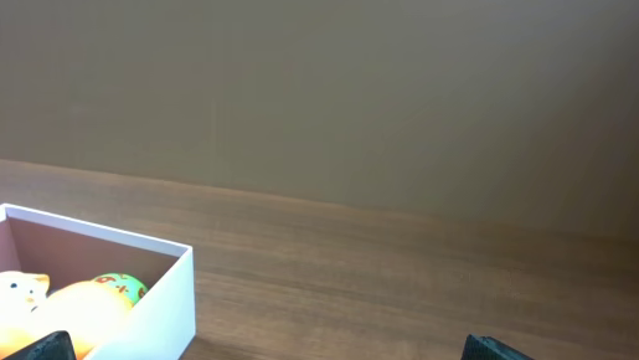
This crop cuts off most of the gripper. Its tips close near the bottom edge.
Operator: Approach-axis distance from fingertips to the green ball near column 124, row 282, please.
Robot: 192mm.
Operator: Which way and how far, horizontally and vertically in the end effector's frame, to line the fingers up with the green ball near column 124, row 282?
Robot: 124mm to the left; 117mm down.
